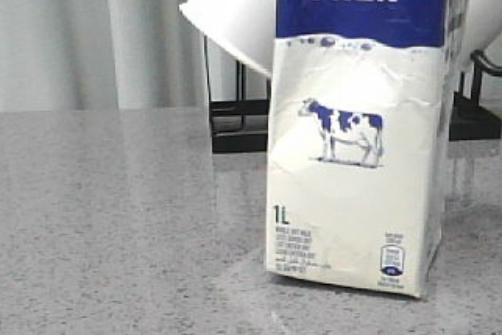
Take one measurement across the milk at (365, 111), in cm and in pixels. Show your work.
True size ~ 7.4 cm
Edges: (272, 106), (447, 117)
Size in the image = sqrt((447 - 272)**2 + (117 - 106)**2) = 175 px
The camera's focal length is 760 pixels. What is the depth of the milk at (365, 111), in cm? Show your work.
Distance = focal length * true size / size in the image = 760 * 7.4 / 175 = 32.1 cm
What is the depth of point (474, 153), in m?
0.56
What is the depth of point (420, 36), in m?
0.30
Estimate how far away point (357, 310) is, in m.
0.34
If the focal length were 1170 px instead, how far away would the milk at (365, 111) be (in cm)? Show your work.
Distance = focal length * true size / size in the image = 1170 * 7.4 / 175 = 49.5 cm
